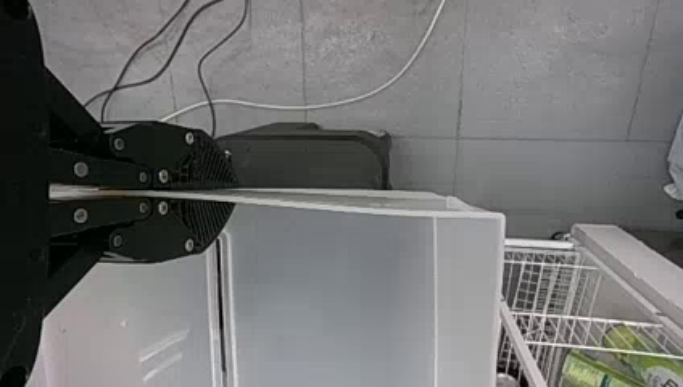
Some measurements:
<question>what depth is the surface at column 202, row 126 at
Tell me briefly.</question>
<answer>About 103 centimetres from the camera.</answer>
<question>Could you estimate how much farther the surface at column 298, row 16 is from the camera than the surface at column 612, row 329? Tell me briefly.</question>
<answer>Roughly 33 centimetres.</answer>
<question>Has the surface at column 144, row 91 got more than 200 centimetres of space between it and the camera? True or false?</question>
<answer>false</answer>
